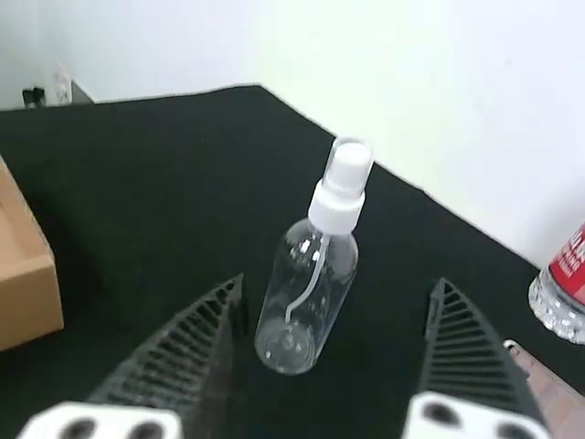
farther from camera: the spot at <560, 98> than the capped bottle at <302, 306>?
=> yes
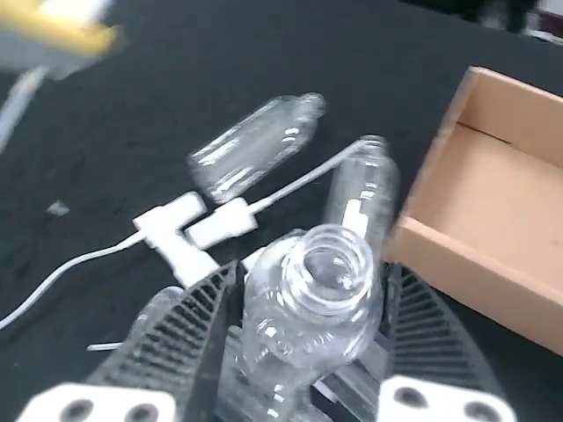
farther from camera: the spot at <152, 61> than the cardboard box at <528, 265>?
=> yes
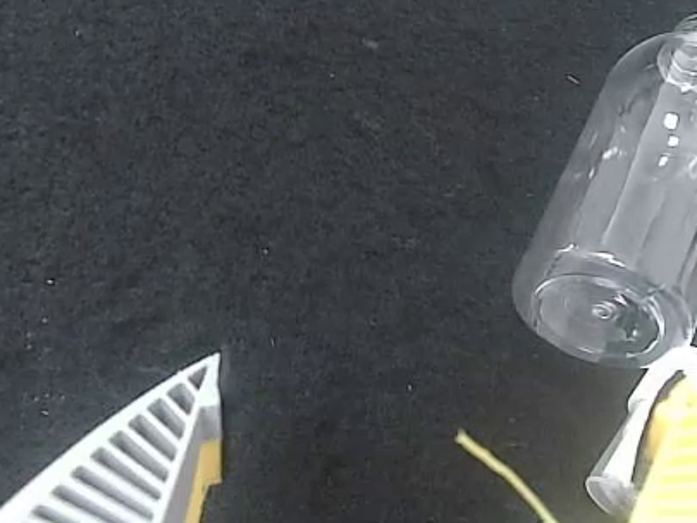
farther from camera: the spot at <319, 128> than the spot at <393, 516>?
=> yes
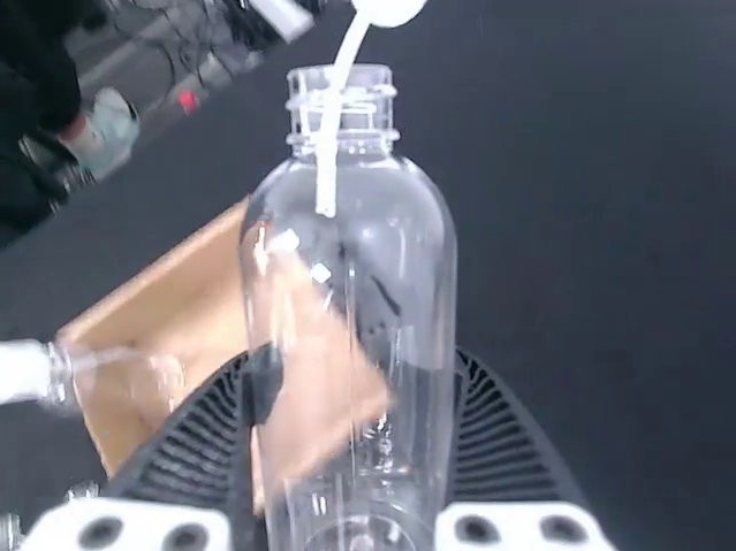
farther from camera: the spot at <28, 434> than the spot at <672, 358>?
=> yes
